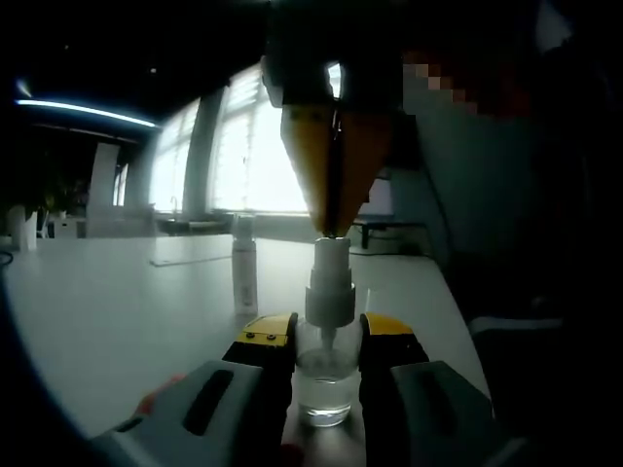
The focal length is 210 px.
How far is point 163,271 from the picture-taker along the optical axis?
33.5 centimetres

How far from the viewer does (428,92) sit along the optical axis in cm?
104.8

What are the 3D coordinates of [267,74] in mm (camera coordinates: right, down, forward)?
(-26, -78, 84)

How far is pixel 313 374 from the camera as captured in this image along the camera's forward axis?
78 mm

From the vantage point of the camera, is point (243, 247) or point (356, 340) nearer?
point (356, 340)

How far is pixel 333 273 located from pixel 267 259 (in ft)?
1.737

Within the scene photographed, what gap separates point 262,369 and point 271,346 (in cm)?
1.5

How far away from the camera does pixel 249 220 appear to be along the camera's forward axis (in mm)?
232

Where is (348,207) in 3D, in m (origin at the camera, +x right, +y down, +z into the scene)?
(0.013, -0.007, 0.088)

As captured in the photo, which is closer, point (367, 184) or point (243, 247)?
point (367, 184)

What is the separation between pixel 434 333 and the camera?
172 millimetres

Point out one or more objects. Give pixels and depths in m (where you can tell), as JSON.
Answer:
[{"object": "white table", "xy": [97, 312]}, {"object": "clear pump bottle", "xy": [325, 384]}, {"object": "cover", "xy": [330, 304], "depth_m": 0.080}]

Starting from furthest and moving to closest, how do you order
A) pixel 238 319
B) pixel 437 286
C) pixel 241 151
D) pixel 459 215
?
pixel 241 151 > pixel 459 215 > pixel 437 286 > pixel 238 319

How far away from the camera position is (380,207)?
112.9cm

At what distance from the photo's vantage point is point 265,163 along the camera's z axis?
1785mm

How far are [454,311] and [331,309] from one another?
0.236 metres

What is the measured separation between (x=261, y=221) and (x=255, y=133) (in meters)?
0.892

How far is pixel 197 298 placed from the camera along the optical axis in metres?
0.248
